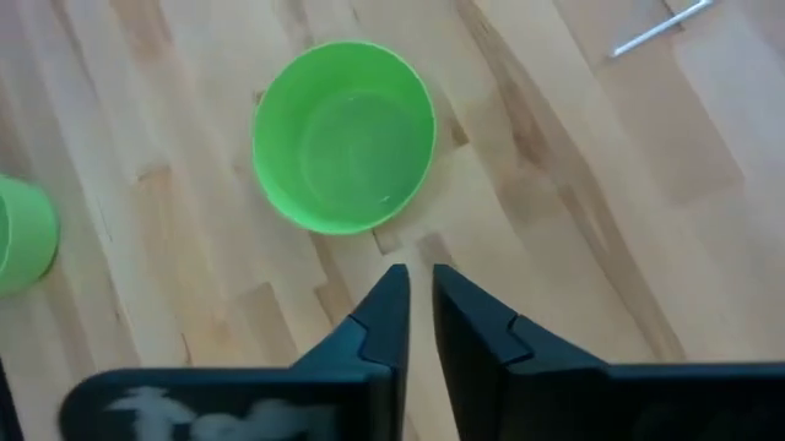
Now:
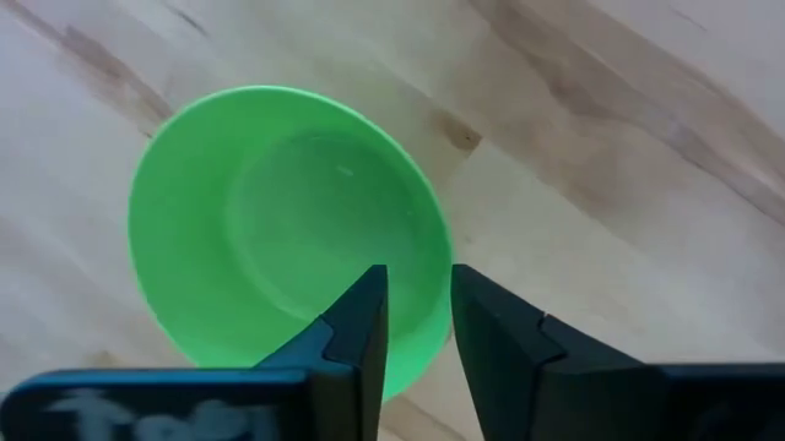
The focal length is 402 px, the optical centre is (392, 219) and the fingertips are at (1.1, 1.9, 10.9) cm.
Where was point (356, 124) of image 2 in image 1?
[414, 99]
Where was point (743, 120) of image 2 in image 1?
[596, 193]
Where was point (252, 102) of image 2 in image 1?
[366, 55]
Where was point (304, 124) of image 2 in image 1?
[380, 89]
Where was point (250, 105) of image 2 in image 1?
[363, 57]
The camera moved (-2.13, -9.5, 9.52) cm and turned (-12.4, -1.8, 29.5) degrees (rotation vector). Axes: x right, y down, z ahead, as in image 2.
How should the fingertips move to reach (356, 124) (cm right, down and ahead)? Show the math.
Match in image 1: (414, 99)
Lens distortion: small
Corrected for the turn = (414, 99) rotated by (12.4, 1.8, -29.5) degrees = (338, 2)
Parallax in y = 2 − 124 = -122 px
Pixels from centre = 2 − 219 = -217 px
Depth = (focal length × move down − pixels from centre × move ahead) / parallax = (402 × (-9.5) − (-217) × 9.52) / (-122) = (-3819 − (-2065.84)) / (-122) = -1753.16 / (-122) = 14.4 cm
Right of the camera = (x − centre x) × depth / focal length = (356 − 392) × 14.4 / 402 = -1.3 cm
Down from the camera = (y − centre y) × depth / focal length = (124 − 219) × 14.4 / 402 = -3.4 cm
Offset = (right, down, depth) − fingertips = (-1.3, -3.4, 14.4) − (1.1, 1.9, 10.9) = (-2.4, -5.3, 3.5) cm
Would closing now pinch that exact spot? no
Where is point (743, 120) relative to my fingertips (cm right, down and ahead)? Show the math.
Match in image 1: (596, 193)
Lens distortion: small
Corrected for the turn = (596, 193) rotated by (12.4, 1.8, -29.5) degrees = (560, -5)
Parallax in x = 560 − 743 = -183 px
Pixels from centre = 560 − 392 = 168 px
Depth = (focal length × move right − pixels from centre × move ahead) / parallax = (402 × (-2.13) − 168 × 9.52) / (-183) = (-856.26 − 1599.36) / (-183) = -2455.62 / (-183) = 13.4 cm
Right of the camera ≈ 11.9 cm
Down from the camera ≈ -3.4 cm
Offset = (right, down, depth) − fingertips = (11.9, -3.4, 13.4) − (1.1, 1.9, 10.9) = (10.8, -5.3, 2.5) cm
Would closing now pinch that exact spot? no
